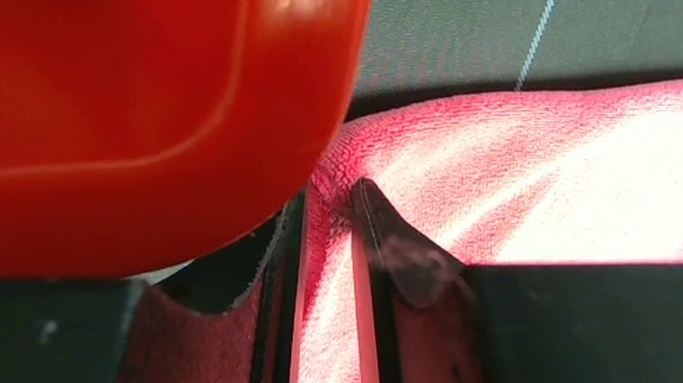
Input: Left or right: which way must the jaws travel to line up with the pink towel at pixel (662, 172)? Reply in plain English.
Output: Compared with the jaws, the pink towel at pixel (662, 172) is off to the right.
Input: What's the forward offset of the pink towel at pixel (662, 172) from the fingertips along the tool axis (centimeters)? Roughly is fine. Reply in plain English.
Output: In the pointing direction, the distance still to close between the jaws and the pink towel at pixel (662, 172) is 6 cm.
